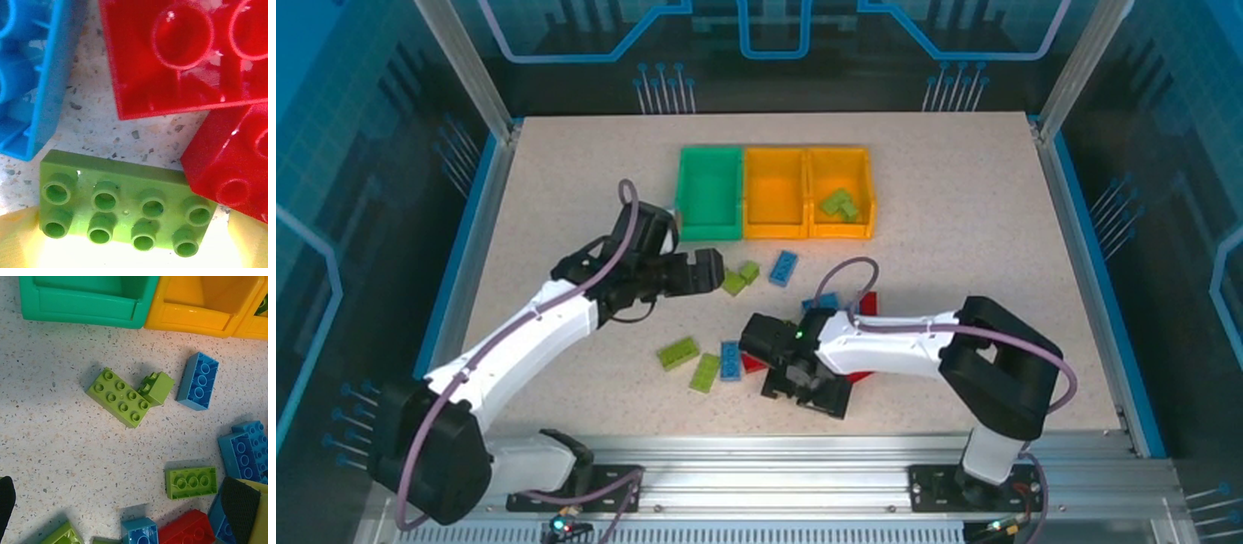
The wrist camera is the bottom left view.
The blue brick at [198, 381] is approximately 38 mm in width.
In the real world, the longest dimension of the blue brick at [198, 381] is about 67 mm.
The upturned lime brick at [191, 483] has a depth from the camera of 253 mm.
